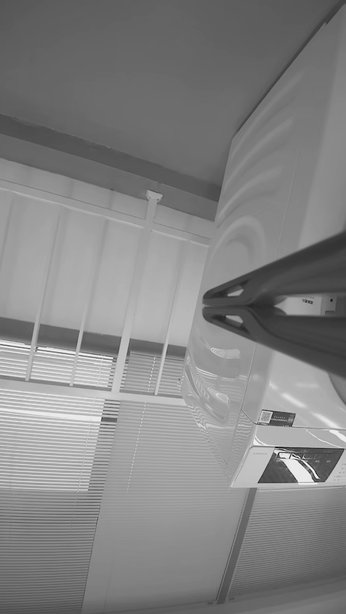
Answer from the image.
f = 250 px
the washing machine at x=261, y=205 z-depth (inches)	18
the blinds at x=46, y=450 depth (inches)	46
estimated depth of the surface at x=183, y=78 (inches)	24
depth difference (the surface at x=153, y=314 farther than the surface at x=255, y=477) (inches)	28
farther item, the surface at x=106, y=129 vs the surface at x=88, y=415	surface at x=88, y=415
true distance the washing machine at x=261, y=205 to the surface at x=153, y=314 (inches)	29
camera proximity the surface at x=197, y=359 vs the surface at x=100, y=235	surface at x=197, y=359
